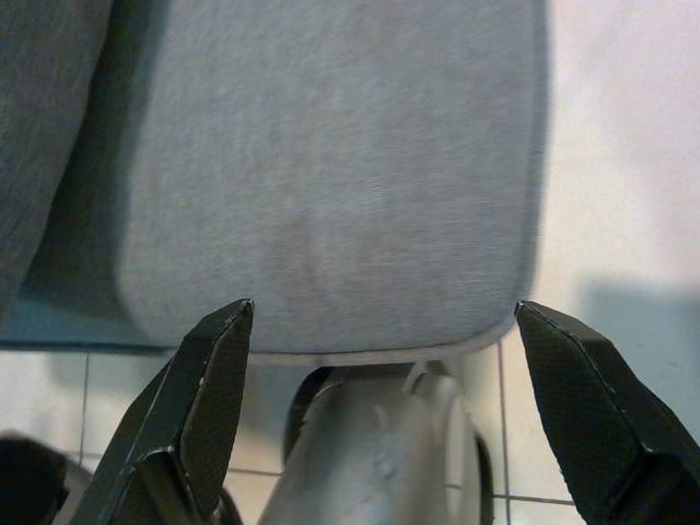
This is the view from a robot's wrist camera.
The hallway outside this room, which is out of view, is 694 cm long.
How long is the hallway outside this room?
694 cm
Estimate how far from the lens the spot near x=329, y=164 is.
200 millimetres
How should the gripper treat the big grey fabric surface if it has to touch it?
Press on it gently and avoid dragging the finger edges across it, so the fabric doesn't snag.
the depth at the spot at x=668, y=450?
67 millimetres
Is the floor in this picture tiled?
Yes, the floor is made of pale tiles with dark lines between them.
Let me check the distance from the spot near x=329, y=164 to the spot at x=366, y=146.
19 millimetres
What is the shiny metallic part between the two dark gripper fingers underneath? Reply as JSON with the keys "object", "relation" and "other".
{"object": "shiny metallic part", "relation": "under", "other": "grey fabric-covered object"}
